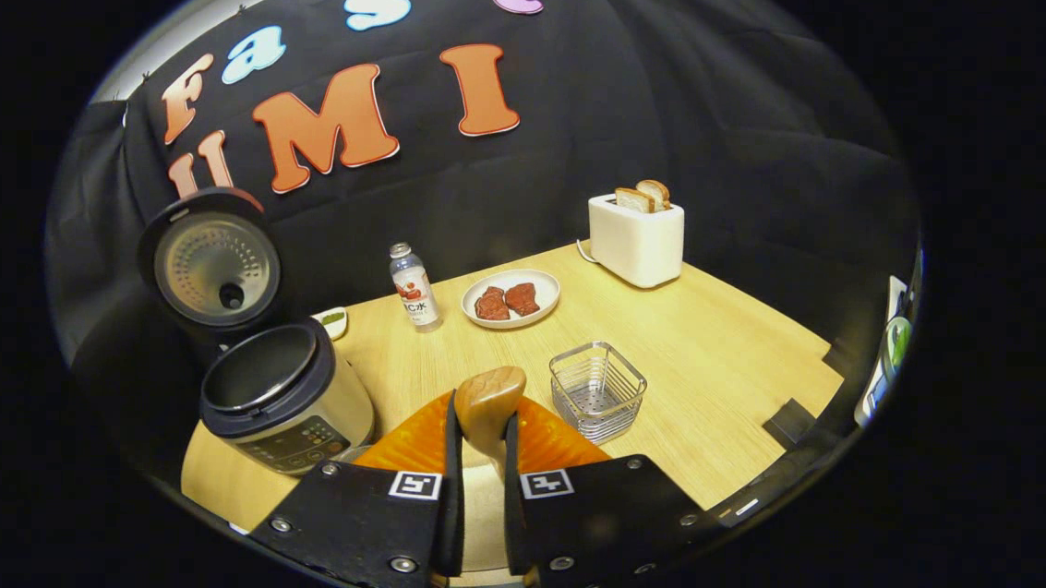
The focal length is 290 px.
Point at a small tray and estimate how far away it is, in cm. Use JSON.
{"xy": [599, 386], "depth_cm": 31.4}
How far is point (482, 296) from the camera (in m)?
0.629
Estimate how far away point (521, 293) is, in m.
0.596
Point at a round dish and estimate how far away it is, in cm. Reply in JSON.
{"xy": [513, 277], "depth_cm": 66.4}
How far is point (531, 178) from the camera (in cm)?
74.2
